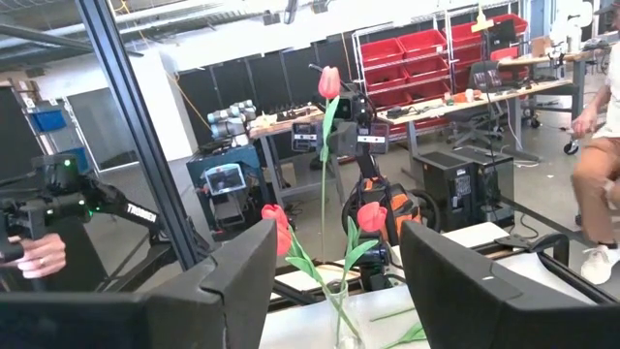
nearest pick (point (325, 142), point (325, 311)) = point (325, 142)
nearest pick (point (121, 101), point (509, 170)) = point (121, 101)
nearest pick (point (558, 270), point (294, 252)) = point (294, 252)
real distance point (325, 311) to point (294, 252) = 255 millimeters
